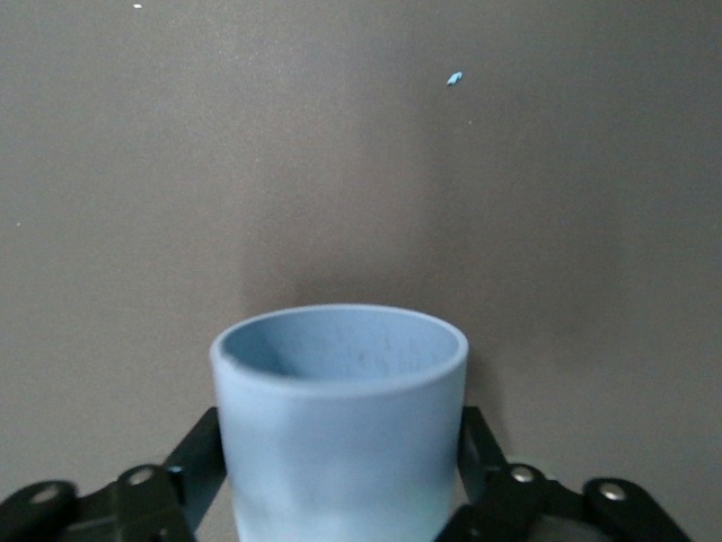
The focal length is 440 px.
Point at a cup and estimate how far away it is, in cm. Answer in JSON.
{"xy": [340, 398], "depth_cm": 10.6}
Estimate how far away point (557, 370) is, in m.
0.179
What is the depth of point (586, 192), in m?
0.183
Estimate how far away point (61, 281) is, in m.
0.195
